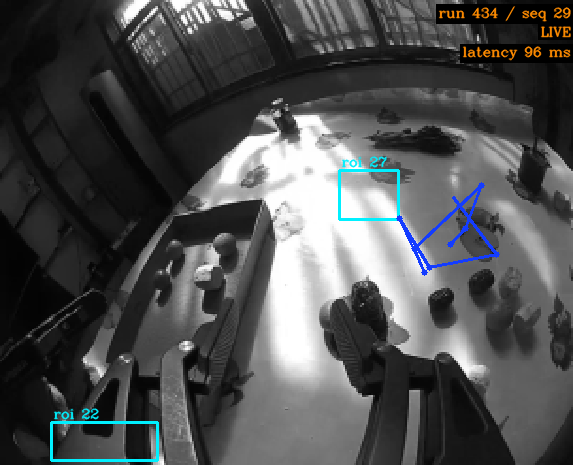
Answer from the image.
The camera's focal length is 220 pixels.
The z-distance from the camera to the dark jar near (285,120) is 0.6 m.
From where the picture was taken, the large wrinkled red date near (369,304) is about 0.2 m away.
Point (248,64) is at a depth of 1.2 m.
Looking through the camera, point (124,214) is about 1.6 m away.
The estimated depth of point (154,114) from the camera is 1.5 m.
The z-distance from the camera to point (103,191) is 1.4 m.
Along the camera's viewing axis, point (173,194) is 1.8 m out.
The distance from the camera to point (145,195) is 1.7 m.
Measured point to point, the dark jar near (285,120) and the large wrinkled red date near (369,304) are 0.6 m apart.
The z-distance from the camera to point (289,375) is 0.2 m.
